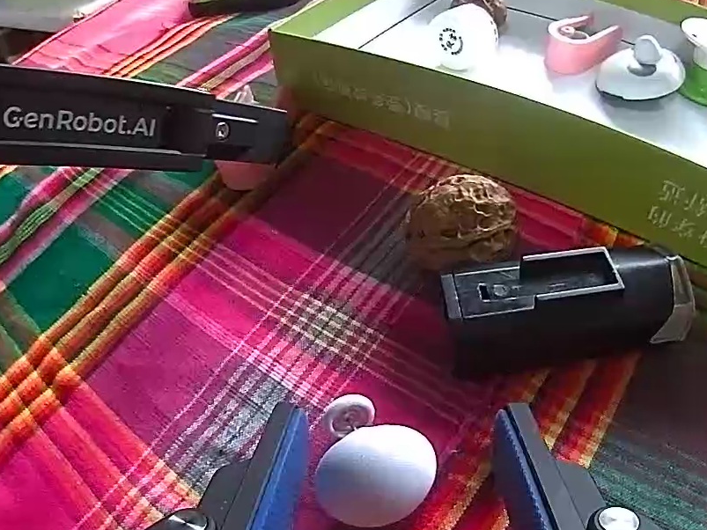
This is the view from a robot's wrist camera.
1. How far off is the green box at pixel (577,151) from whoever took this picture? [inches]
Approximately 6.1in.
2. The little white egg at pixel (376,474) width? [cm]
Approximately 2.5cm.
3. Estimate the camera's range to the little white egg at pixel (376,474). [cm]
Approximately 10.0cm.
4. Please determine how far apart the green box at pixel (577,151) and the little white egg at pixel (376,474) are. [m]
Approximately 0.111m.
